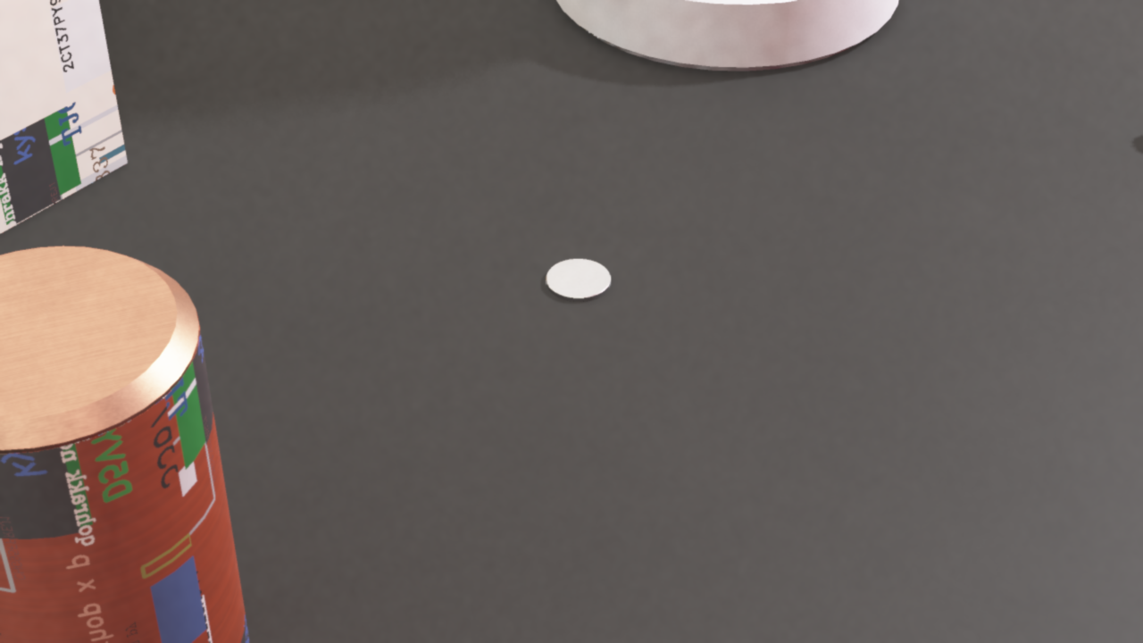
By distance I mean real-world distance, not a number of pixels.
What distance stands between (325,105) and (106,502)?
1.086ft

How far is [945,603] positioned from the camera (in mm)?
479

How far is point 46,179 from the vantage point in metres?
0.615

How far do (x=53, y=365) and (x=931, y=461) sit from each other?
0.867 feet

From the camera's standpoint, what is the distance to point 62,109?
609 millimetres

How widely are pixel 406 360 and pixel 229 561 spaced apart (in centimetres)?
15.2

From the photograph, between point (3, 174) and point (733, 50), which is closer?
point (3, 174)

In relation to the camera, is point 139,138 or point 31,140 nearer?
point 31,140

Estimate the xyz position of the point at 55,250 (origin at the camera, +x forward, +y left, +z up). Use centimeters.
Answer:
(39.5, 11.3, 1.6)

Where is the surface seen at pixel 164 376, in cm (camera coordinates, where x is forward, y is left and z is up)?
(36.5, 8.2, -1.1)

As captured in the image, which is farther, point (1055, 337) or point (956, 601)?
point (1055, 337)

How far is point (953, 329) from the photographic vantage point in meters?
0.571

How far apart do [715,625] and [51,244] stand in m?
0.272

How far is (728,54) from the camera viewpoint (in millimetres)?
687

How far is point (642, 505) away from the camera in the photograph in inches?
19.99

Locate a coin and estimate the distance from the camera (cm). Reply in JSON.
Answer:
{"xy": [578, 280], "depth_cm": 58.7}

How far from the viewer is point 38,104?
60.0cm

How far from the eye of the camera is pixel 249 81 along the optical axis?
0.689 metres
